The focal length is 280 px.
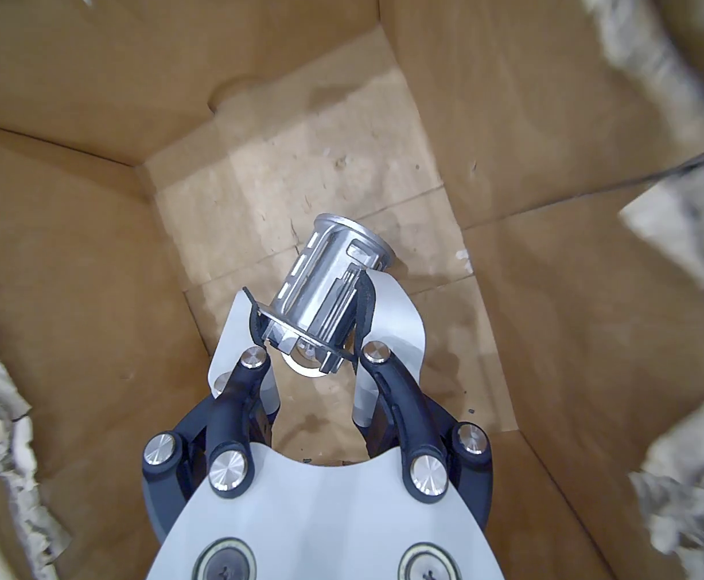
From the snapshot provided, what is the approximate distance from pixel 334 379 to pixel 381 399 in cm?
14.0

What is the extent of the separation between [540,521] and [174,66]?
313 mm

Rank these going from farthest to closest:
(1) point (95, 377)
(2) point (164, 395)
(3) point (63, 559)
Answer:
(2) point (164, 395) > (1) point (95, 377) > (3) point (63, 559)

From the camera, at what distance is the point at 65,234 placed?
0.150m

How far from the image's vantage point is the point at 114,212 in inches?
7.31

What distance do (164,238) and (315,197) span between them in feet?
0.443

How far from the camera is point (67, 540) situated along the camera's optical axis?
106 mm

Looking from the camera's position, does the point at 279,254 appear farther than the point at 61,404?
Yes

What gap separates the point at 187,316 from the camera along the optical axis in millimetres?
224

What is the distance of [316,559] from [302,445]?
184mm

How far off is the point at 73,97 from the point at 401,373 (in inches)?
8.47

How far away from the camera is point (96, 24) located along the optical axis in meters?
0.098

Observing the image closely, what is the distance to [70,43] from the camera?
0.329 ft

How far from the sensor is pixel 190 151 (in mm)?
204

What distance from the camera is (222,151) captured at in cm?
20.0

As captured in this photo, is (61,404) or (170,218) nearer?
(61,404)

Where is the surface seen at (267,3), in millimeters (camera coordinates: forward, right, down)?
(123, -42, -142)

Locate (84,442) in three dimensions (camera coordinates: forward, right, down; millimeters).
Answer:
(130, -139, 79)

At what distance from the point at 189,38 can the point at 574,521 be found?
1.016 feet

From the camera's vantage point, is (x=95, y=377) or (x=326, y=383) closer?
(x=95, y=377)

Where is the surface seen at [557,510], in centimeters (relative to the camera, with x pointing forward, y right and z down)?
(13.6, 10.7, 11.5)

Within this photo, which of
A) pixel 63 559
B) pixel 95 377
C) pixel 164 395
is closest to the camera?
pixel 63 559

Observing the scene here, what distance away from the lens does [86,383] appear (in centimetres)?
14.0
